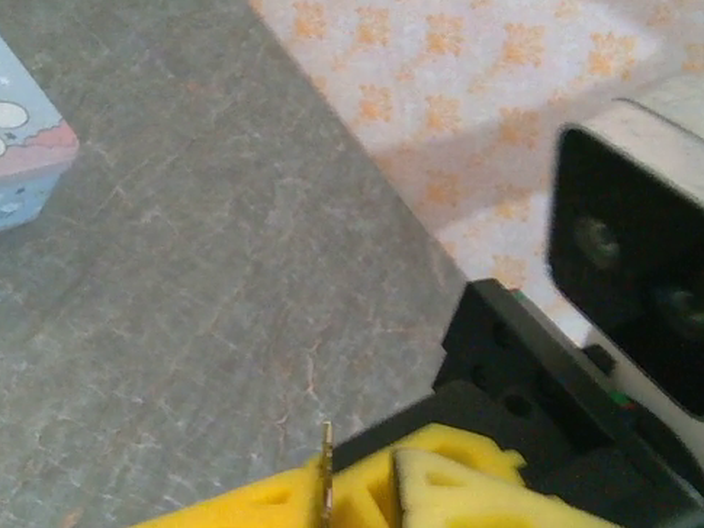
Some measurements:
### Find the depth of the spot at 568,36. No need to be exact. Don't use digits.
sixty-three centimetres

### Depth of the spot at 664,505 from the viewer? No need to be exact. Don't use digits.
ten centimetres

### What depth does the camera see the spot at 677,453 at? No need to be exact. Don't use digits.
twelve centimetres

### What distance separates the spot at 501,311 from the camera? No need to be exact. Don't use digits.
fourteen centimetres

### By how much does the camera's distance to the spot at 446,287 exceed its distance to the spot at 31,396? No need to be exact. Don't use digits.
thirty-eight centimetres

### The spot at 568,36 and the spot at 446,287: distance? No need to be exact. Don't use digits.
thirty-one centimetres

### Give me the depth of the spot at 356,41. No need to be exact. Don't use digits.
seventy-four centimetres

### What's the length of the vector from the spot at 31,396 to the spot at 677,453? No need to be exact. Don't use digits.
thirty-three centimetres

